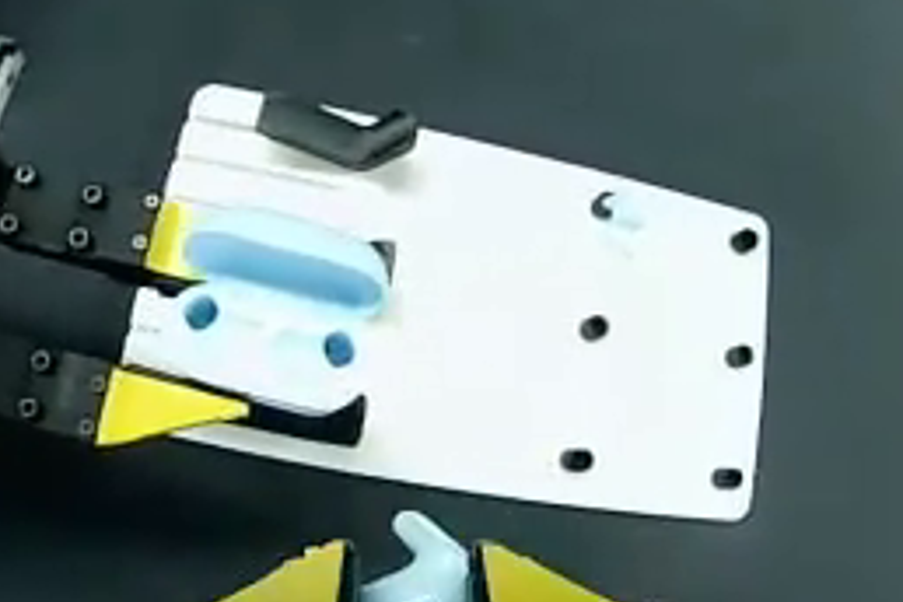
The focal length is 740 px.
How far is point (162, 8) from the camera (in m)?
0.348
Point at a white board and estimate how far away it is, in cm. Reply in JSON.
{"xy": [491, 390], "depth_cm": 31.8}
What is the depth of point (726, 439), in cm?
33.0
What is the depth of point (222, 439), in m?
0.295
